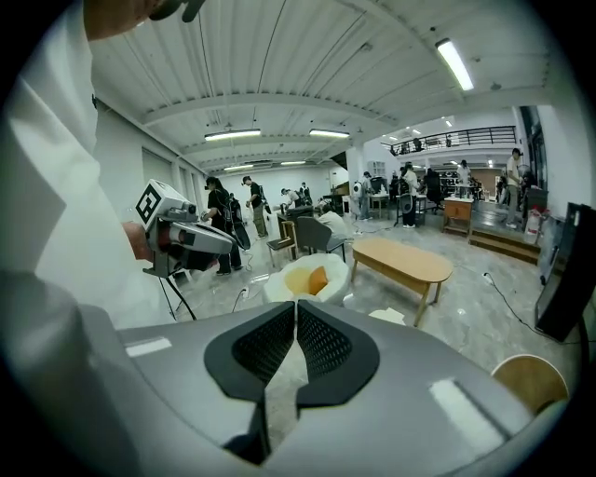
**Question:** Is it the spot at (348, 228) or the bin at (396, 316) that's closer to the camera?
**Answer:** the bin at (396, 316)

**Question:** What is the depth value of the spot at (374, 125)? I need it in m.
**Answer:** 3.11 m

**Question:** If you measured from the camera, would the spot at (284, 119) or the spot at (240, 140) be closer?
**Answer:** the spot at (284, 119)

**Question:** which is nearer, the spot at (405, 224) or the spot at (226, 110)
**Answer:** the spot at (226, 110)

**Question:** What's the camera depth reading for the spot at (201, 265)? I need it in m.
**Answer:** 0.23 m

